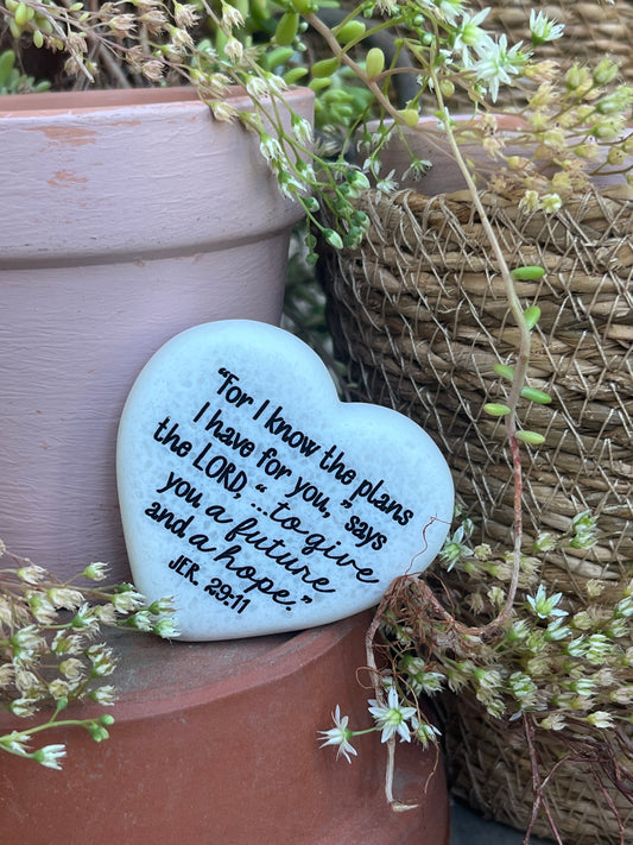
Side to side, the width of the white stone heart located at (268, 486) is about 8.8 centimeters.
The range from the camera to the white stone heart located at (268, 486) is 37.9 centimeters.
